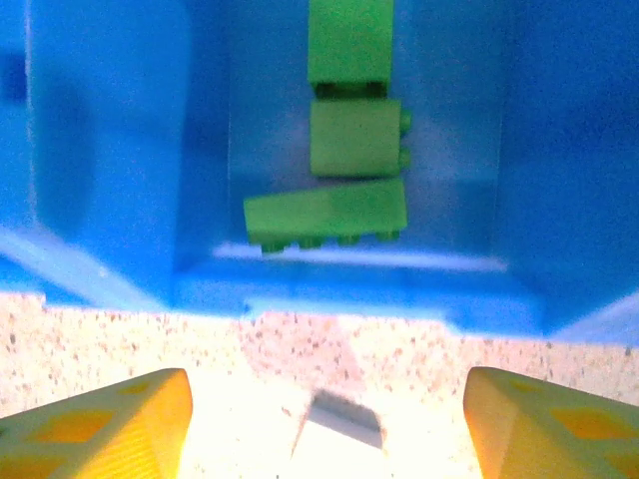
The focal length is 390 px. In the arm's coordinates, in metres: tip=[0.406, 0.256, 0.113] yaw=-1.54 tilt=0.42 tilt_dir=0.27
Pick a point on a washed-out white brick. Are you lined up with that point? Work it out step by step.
Washed-out white brick: pixel (334, 443)
Going straight down, the gripper lands at: (347, 304)
Error right in the picture ≈ -0.005 m
Error up in the picture ≈ -0.064 m
Picture right, in the arm's axes = (cos(yaw), sin(yaw)) = (cos(-1.54), sin(-1.54)) = (0.031, -1.000)
Picture up, in the arm's axes = (-sin(yaw), cos(yaw)) = (1.000, 0.031)
Move = error right × picture right + error up × picture up = -0.005 × (0.031, -1.000) + (-0.064) × (1.000, 0.031) = (-0.064, 0.003) m
Goal = tip + move = (0.406, 0.256) + (-0.064, 0.003) = (0.342, 0.259) m
Distance to move = √((-0.064)² + 0.003²) = 0.064 m
Lined up (within 0.02 m)? 0.064 ≥ 0.02, so no
